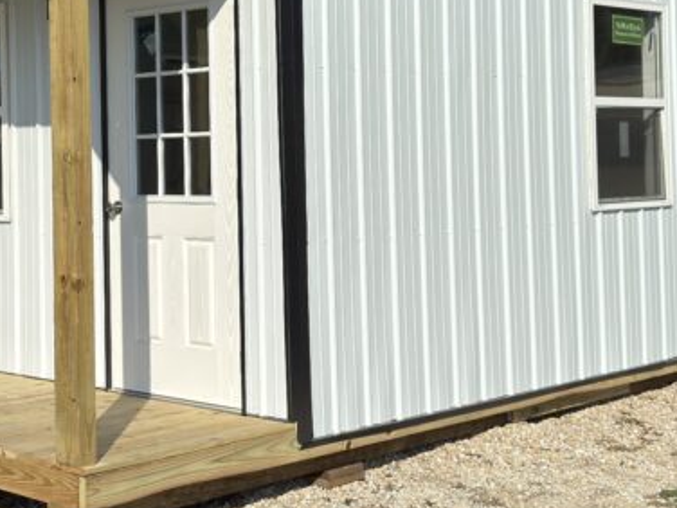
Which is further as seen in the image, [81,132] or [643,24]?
[643,24]

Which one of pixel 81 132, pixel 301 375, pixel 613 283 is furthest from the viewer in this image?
pixel 613 283

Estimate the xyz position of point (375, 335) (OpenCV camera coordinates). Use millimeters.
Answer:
(144, 333, 5981)

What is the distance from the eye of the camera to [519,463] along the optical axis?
21.0ft

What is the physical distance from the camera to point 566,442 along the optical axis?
680cm

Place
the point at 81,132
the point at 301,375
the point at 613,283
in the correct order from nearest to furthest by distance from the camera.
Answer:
the point at 81,132 < the point at 301,375 < the point at 613,283

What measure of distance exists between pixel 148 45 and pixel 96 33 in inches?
12.5

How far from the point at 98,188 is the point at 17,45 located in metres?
1.05

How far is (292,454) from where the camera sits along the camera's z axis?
5.60 m

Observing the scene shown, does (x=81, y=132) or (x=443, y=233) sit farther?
(x=443, y=233)

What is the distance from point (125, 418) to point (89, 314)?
43.0 inches

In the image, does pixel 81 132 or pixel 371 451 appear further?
pixel 371 451

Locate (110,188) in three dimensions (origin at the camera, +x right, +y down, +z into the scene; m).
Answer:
(-1.02, -0.29, 6.32)

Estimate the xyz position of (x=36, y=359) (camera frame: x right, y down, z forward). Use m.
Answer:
(-1.48, 0.52, 6.91)

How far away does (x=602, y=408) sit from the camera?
753cm

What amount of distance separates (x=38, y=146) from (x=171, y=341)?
52.2 inches

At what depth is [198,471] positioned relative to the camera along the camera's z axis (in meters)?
5.23

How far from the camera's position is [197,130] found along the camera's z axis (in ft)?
19.9

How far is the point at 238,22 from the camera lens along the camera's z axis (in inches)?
227

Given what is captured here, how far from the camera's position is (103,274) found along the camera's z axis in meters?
6.40

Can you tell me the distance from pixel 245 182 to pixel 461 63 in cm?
126

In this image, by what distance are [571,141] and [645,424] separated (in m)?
1.42

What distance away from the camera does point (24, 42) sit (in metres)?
6.82
